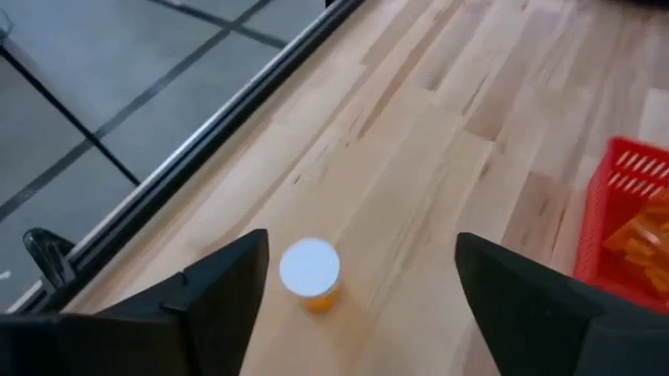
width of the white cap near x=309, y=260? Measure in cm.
4.3 centimetres
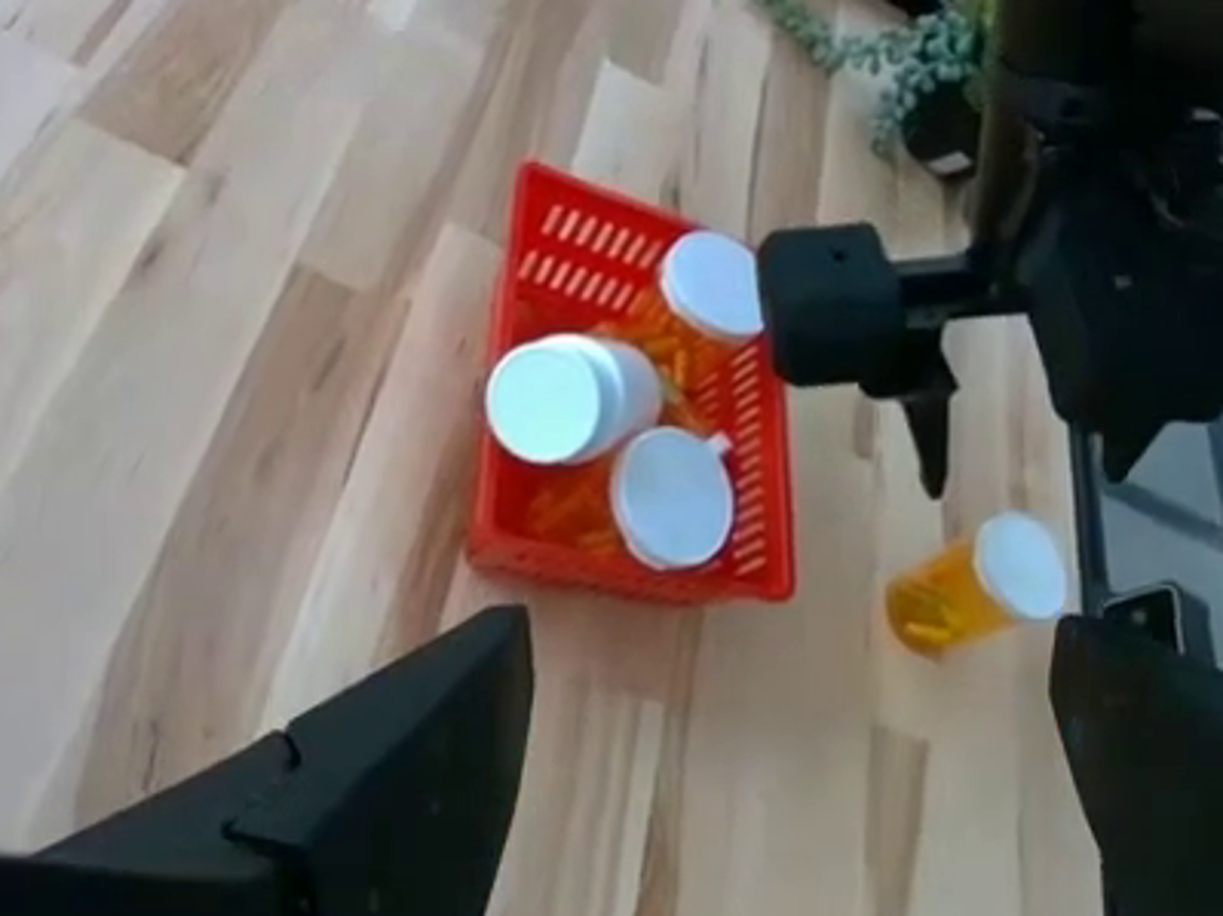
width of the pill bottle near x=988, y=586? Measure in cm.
4.0 centimetres
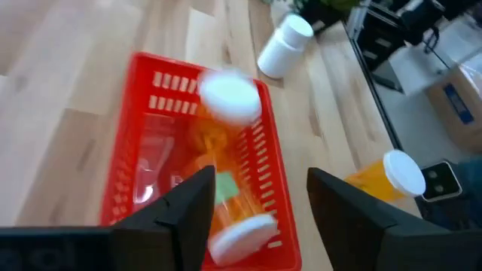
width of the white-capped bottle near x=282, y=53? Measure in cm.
4.2 centimetres
